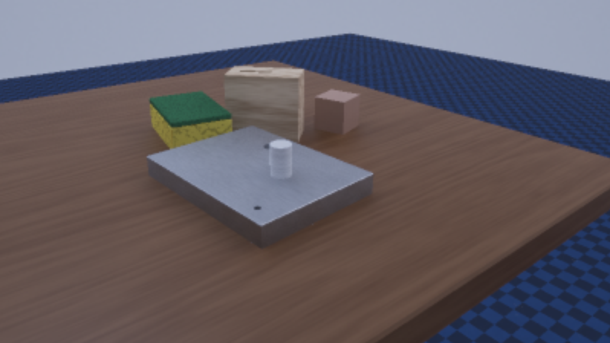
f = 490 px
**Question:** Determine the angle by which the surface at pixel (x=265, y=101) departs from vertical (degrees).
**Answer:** 0 degrees

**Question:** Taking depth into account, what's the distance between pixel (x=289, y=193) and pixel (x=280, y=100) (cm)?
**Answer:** 15.9 centimeters

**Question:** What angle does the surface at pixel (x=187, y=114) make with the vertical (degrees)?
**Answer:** 88 degrees

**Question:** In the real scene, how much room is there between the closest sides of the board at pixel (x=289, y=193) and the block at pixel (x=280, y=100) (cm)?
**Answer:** 0.8 centimeters

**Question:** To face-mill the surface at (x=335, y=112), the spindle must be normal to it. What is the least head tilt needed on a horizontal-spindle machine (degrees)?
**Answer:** 0 degrees

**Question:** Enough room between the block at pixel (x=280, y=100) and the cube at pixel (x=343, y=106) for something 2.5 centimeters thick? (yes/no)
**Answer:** no

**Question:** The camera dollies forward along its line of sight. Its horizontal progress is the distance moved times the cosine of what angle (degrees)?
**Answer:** 25 degrees

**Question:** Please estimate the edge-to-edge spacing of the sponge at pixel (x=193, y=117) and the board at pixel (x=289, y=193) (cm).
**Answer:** 0.8 centimeters

